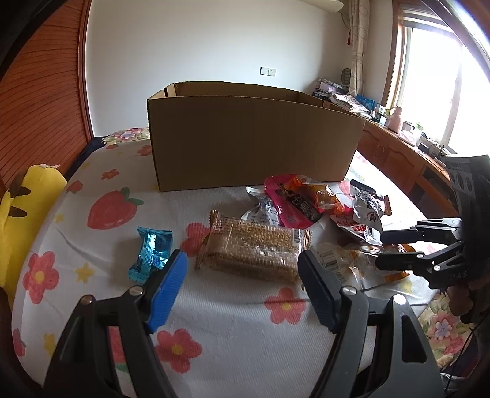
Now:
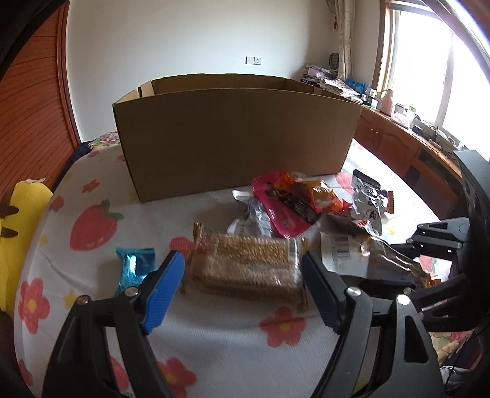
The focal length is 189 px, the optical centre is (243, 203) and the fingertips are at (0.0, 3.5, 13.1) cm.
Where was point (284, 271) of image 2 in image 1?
[289, 253]
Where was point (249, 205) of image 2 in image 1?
[260, 200]
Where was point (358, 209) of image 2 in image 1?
[358, 213]
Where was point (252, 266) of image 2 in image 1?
[261, 247]
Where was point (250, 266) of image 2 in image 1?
[259, 247]
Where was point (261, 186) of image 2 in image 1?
[272, 186]
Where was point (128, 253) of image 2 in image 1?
[148, 231]
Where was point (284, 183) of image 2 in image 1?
[293, 185]
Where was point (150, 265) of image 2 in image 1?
[168, 243]
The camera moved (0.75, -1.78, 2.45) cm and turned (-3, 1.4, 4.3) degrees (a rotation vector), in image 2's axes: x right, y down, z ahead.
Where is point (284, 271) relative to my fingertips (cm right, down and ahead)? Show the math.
Match in image 1: (289, 253)
Lens distortion: small
With the camera's turn undone = (289, 253) rotated by (3, -1.4, -4.3) degrees = (287, 239)
Parallax in y = 239 - 271 = -32 px
Pixels from centre = 239 - 203 = 36 px
Depth = (focal length * move down - pixels from centre * move ahead) / parallax = (189 * (-1.78) - 36 * 2.45) / (-32) = (-336.42 - 88.2) / (-32) = -424.62 / (-32) = 13.3 cm
Right of the camera ≈ 3.0 cm
Down from the camera ≈ 5.1 cm
Offset = (right, down, depth) - fingertips = (3.0, 5.1, 13.3) - (0.0, 3.5, 13.1) = (3.0, 1.6, 0.2) cm
Would closing now pinch that exact spot? maybe
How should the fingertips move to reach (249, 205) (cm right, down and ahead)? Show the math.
Match in image 1: (260, 200)
Lens distortion: small
With the camera's turn undone = (260, 200) rotated by (3, -1.4, -4.3) degrees = (255, 189)
Parallax in y = 189 - 205 = -16 px
Pixels from centre = 189 - 203 = -14 px
Depth = (focal length * move down - pixels from centre * move ahead) / parallax = (189 * (-1.78) - (-14) * 2.45) / (-16) = (-336.42 - (-34.3)) / (-16) = -302.12 / (-16) = 18.9 cm
Right of the camera = (x - centre x) * depth / focal length = (249 - 243) * 18.9 / 189 = 0.6 cm
Down from the camera = (y - centre y) * depth / focal length = (205 - 203) * 18.9 / 189 = 0.2 cm
Offset = (right, down, depth) - fingertips = (0.6, 0.2, 18.9) - (0.0, 3.5, 13.1) = (0.6, -3.3, 5.8) cm
Would closing now pinch that exact spot? no
